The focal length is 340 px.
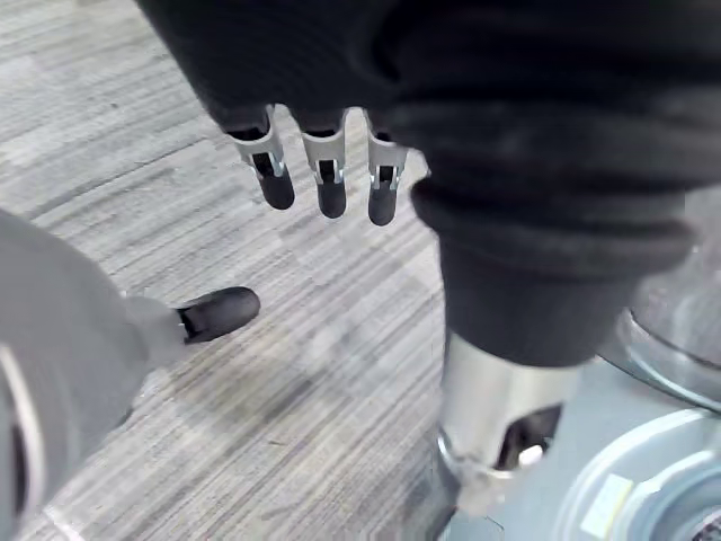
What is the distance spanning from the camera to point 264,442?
0.514m

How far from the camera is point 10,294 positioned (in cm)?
18.8

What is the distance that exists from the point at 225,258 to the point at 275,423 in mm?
268

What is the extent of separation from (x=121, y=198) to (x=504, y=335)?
0.611 metres

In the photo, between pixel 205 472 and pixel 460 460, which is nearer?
pixel 460 460

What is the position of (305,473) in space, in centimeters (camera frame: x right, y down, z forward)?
(-9.9, 29.9, 52.6)

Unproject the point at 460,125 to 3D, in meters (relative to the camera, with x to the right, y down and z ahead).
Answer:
(0.014, -0.024, 0.052)

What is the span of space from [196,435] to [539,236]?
561 mm

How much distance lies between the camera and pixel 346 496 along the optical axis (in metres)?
0.541

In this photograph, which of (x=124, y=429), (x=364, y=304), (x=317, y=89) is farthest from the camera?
(x=364, y=304)

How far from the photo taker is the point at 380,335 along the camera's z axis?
60.9 centimetres

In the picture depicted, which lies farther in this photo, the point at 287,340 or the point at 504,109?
the point at 287,340

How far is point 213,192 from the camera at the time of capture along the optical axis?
1.817 ft

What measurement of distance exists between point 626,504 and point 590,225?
592mm

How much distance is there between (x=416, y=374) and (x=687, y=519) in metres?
0.389

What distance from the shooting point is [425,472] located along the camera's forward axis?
0.593 m

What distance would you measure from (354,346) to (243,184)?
33.3 cm

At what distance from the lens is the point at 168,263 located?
1.681 ft

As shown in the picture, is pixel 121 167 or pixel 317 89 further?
pixel 121 167

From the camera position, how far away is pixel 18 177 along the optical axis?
0.475m

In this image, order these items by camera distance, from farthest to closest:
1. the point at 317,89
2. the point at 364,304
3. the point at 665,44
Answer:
the point at 364,304, the point at 317,89, the point at 665,44

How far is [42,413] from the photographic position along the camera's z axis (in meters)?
0.188

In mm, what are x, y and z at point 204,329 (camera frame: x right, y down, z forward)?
(-248, 74, 509)
